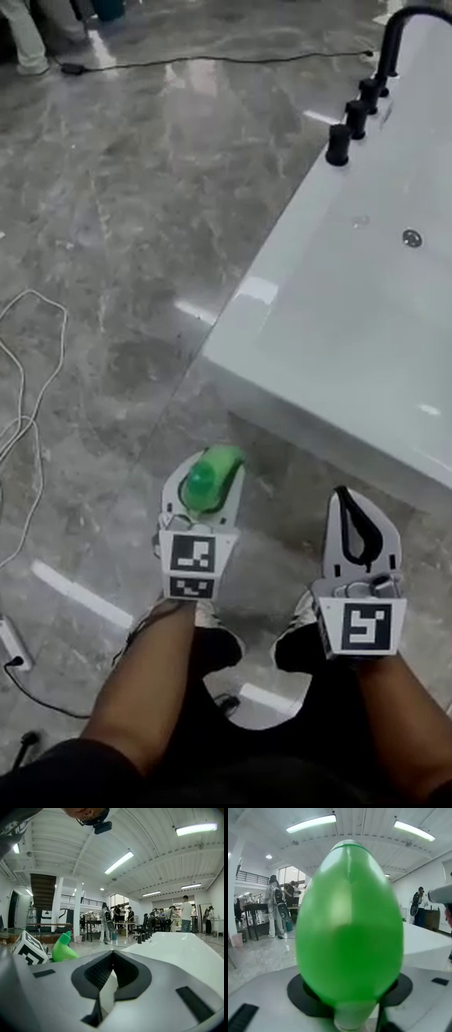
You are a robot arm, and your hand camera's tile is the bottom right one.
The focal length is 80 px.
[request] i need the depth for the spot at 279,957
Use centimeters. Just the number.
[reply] 106.7
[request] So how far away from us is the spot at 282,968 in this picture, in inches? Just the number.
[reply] 33.2
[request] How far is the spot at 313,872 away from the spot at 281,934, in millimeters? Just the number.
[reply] 4189
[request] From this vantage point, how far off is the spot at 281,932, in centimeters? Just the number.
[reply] 208.9
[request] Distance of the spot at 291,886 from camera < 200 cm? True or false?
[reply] false
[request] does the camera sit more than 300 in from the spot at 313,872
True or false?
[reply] false
